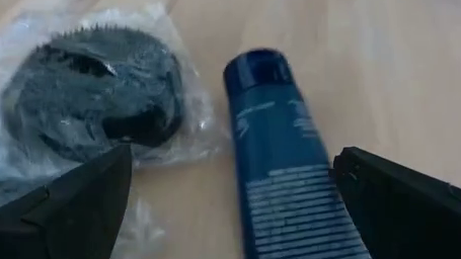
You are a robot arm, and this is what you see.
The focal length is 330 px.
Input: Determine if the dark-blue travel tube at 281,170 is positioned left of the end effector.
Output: no
